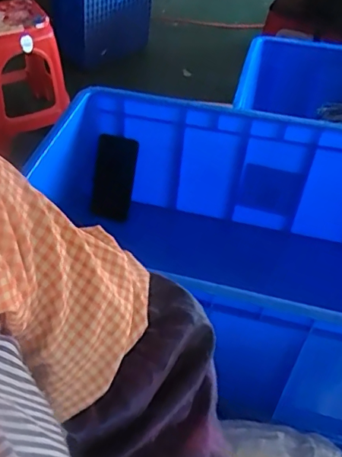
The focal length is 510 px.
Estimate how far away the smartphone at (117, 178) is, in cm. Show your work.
Edge pixels: (119, 135), (107, 218)
Actual size across the line of sight: about 16.4 cm
Apparent size = sqrt((119 - 107)^2 + (218 - 135)^2) = 84 px
Distance = focal length * actual size / apparent size = 510 * 16.4 / 84 = 99.6 cm
